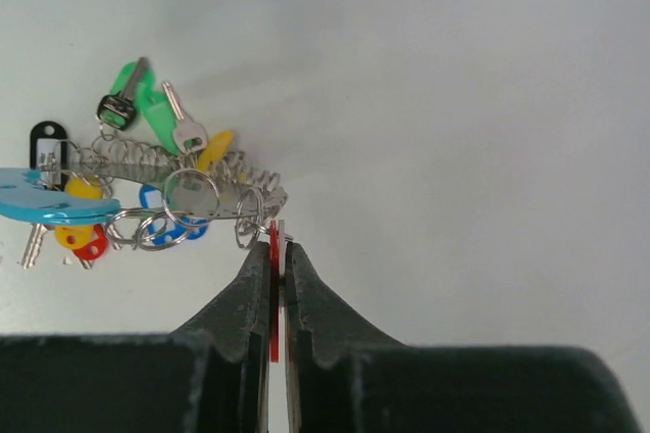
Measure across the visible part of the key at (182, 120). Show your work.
True size ≈ 5.3 cm
Opposite edges: (163, 82), (197, 150)
Size in the image = √((197 - 163)² + (150 - 82)²) = 76 px
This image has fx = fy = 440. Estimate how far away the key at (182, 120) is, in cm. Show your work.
Distance from the camera = focal length × true size / size in the image = 440 × 5.3 / 76 = 30.7 cm
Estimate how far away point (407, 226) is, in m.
0.370
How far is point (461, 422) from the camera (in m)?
0.030
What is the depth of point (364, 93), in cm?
35.5
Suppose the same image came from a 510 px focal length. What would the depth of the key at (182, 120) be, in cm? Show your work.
Distance from the camera = focal length × true size / size in the image = 510 × 5.3 / 76 = 35.6 cm
